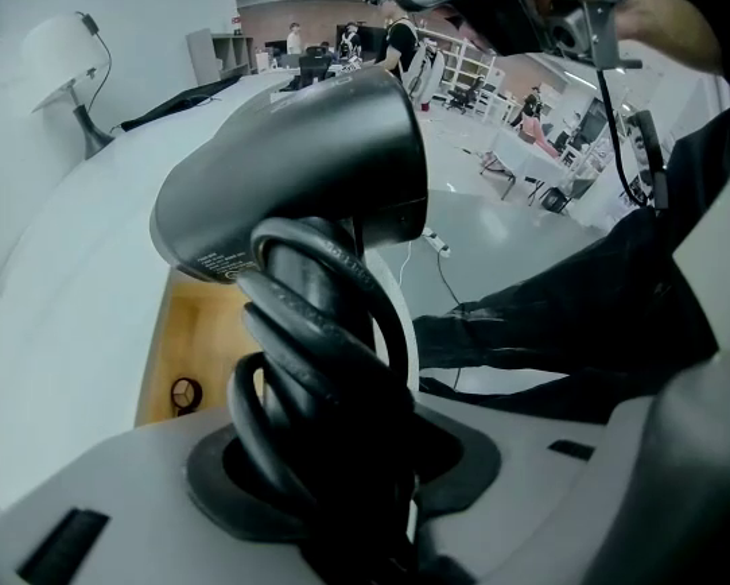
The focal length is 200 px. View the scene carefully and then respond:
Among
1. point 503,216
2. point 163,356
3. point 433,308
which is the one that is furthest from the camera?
point 503,216

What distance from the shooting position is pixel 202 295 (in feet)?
0.820

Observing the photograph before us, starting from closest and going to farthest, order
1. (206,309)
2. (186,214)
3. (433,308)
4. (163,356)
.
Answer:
(186,214) → (163,356) → (206,309) → (433,308)

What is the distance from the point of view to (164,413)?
0.187m

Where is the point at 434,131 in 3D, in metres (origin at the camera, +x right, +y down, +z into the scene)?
(1.193, -2.609, 2.783)

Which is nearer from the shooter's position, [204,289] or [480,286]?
[204,289]

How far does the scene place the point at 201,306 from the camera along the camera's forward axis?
0.868ft

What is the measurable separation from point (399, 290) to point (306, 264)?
4.81 inches

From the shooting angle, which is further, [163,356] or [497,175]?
[497,175]

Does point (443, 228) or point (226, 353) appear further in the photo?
point (443, 228)

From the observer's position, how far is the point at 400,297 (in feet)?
0.601

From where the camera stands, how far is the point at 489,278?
113.1 cm

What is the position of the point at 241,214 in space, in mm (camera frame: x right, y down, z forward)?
(-51, -33, 73)

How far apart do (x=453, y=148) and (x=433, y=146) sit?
1.136ft

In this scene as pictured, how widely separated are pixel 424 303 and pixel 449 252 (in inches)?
14.07

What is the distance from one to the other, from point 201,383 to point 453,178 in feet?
8.868

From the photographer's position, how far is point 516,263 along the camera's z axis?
4.072ft

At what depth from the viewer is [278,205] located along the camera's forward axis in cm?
7.3

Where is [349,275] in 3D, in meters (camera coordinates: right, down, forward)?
(-0.006, -0.006, 0.077)

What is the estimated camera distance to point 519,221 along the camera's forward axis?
1511 mm

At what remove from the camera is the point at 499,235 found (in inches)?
53.02

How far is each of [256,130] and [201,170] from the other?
3.3cm

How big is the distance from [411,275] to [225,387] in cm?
94.2
